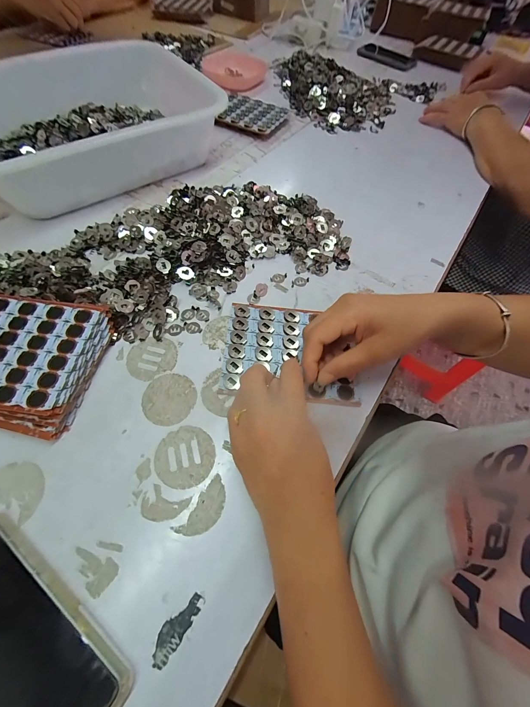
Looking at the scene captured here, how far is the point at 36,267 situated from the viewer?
0.332 metres

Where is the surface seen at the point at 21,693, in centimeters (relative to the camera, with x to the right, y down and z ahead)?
(-16.6, 23.0, 18.9)

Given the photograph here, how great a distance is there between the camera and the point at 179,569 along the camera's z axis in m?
0.219

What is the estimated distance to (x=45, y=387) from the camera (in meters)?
0.251

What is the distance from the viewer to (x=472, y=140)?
1.734 feet

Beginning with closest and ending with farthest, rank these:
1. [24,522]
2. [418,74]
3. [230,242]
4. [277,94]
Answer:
[24,522], [230,242], [277,94], [418,74]

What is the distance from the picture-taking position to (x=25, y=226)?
0.385m

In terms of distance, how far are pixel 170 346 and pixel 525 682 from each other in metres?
0.340

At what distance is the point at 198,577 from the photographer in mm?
219

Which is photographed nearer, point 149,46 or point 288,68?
point 149,46

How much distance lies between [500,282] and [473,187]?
0.858 ft

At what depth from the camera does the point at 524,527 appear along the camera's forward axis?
0.170 m

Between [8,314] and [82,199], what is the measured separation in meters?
0.223

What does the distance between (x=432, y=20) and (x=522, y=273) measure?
2.798 ft

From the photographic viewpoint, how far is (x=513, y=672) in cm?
14.6

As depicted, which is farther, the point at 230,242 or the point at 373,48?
the point at 373,48

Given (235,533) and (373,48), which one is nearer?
(235,533)

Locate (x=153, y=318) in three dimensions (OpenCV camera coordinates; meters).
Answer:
(-0.132, -0.042, 0.320)

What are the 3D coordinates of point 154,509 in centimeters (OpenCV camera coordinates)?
(-9.5, 13.3, 23.7)

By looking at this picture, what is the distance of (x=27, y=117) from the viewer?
47.1cm

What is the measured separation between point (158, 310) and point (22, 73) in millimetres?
512

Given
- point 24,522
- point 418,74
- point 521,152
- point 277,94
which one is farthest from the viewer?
point 418,74

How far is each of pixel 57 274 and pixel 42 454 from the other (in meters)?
0.212
